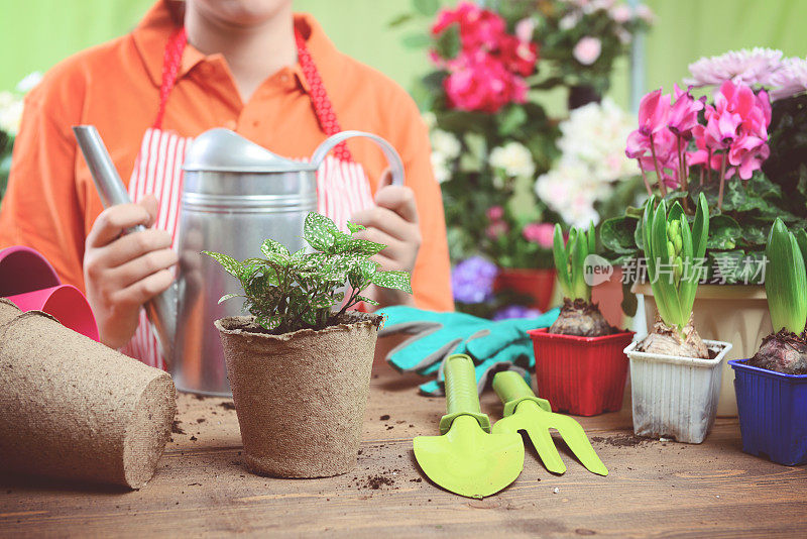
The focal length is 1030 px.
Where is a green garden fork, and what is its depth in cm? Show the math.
Location: (541, 424)
Edge pixels: (493, 382), (606, 474)
Size in the image = sqrt((606 - 493)**2 + (474 - 382)**2) = 146 px
Physical size ~ 10.8 cm
Depth = focal length * physical size / size in the image = 1030 * 10.8 / 146 = 76.2 cm
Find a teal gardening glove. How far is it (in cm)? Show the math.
Location: (460, 340)
Edge pixels: (379, 334), (531, 344)
Size in the image = sqrt((531 - 379)**2 + (344 - 334)**2) = 152 px
Physical size ~ 13.9 cm
Depth = focal length * physical size / size in the image = 1030 * 13.9 / 152 = 94.2 cm
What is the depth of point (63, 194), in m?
1.13
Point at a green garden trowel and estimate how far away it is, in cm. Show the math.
Location: (468, 441)
Edge pixels: (448, 357), (481, 497)
Size in the image = sqrt((481 - 448)**2 + (497 - 357)**2) = 144 px
Physical size ~ 9.9 cm
Depth = focal length * physical size / size in the image = 1030 * 9.9 / 144 = 70.8 cm
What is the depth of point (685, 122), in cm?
80.3
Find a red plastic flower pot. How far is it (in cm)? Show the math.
Location: (581, 370)
Edge pixels: (536, 360), (624, 381)
Size in the image = sqrt((624 - 536)**2 + (381 - 360)**2) = 90 px
Physical size ~ 7.3 cm
Depth = focal length * physical size / size in the image = 1030 * 7.3 / 90 = 83.5 cm
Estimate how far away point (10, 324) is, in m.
0.68
